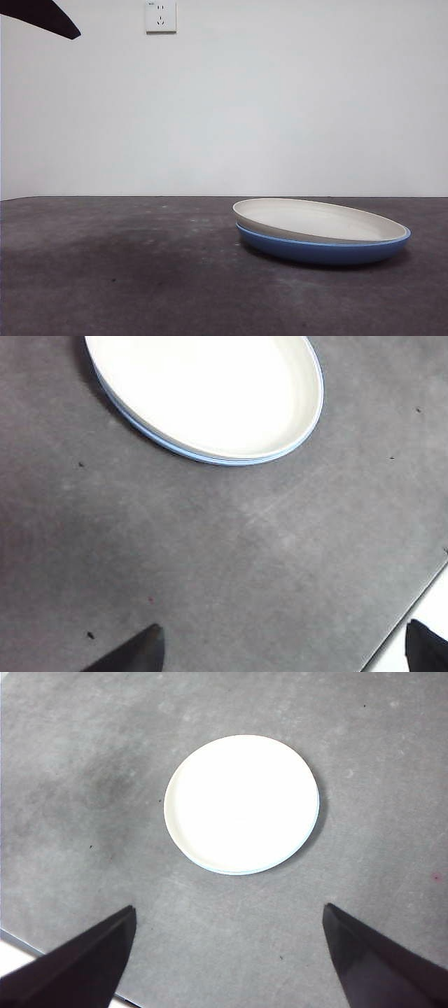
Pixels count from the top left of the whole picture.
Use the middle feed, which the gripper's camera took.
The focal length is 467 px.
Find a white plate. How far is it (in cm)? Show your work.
Position in the image: (202, 363)
Endpoints: (94, 370), (320, 370)
Size in pixels = 320 - 94 = 226 px
Real size ~ 19.6 cm
Depth = focal length * real size / size in pixels = 467 * 19.6 / 226 = 40.5 cm
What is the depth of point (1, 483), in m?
0.31
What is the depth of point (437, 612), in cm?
41.9
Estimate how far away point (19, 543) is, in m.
0.30
